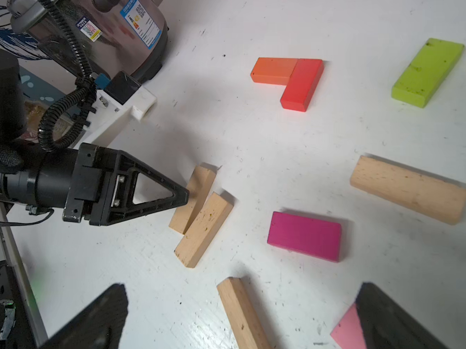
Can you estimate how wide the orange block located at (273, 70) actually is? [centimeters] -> 3.3
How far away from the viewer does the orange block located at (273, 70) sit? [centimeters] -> 30.1
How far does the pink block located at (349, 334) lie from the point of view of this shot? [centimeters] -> 16.4
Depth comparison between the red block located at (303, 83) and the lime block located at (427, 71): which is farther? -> red block
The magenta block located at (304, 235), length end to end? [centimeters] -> 6.2
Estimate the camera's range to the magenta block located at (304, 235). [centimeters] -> 20.4
